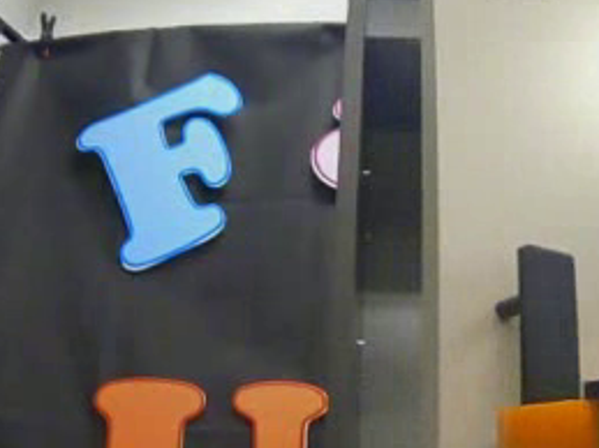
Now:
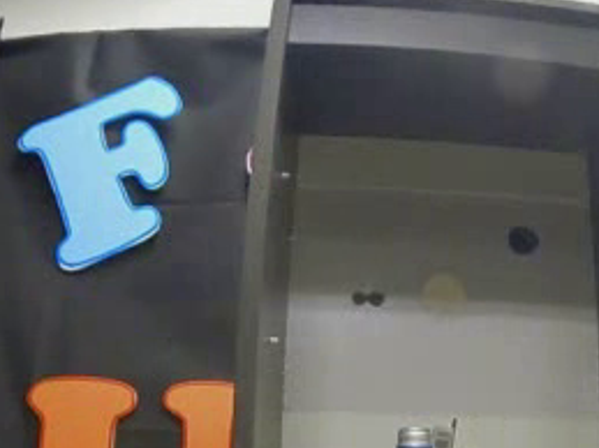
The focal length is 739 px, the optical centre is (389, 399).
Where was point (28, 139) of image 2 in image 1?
[86, 138]
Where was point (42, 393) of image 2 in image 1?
[109, 396]
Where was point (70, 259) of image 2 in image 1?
[134, 260]
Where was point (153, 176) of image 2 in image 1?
[216, 174]
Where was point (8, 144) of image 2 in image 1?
[65, 144]
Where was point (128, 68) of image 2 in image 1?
[186, 65]
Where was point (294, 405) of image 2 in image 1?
[375, 407]
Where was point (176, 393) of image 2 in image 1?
[246, 395]
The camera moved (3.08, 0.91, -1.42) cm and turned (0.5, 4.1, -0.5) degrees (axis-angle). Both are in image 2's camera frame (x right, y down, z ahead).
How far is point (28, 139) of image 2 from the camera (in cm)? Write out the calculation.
Match in image 1: (86, 138)
Lens distortion: too large to triangulate
Estimated depth ~ 99.4 cm
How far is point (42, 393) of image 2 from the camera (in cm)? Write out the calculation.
Match in image 1: (109, 396)
Lens distortion: too large to triangulate
Estimated depth ~ 89.3 cm
